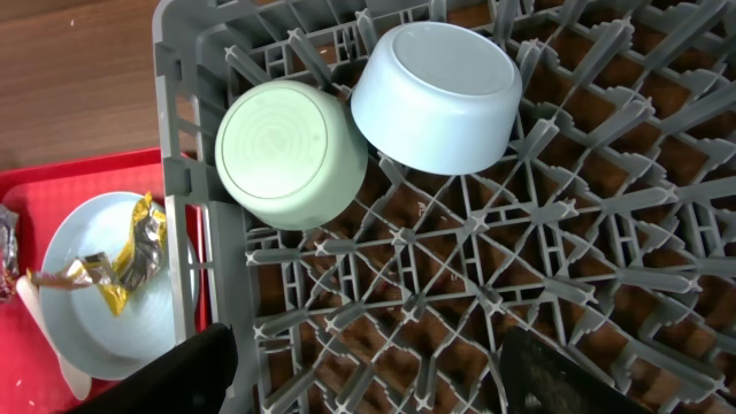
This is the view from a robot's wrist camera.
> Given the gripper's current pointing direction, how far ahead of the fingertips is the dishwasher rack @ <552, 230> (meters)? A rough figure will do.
Estimated 0.19 m.
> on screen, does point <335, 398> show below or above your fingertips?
Point <335, 398> appears below the fingertips in the camera image.
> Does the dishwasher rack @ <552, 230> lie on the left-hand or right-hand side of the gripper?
Looks like right.
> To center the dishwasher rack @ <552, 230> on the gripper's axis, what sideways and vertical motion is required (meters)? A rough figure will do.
Go 0.15 m right and 0.07 m down.
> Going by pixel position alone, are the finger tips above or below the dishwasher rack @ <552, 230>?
In the shot, the finger tips are below the dishwasher rack @ <552, 230>.
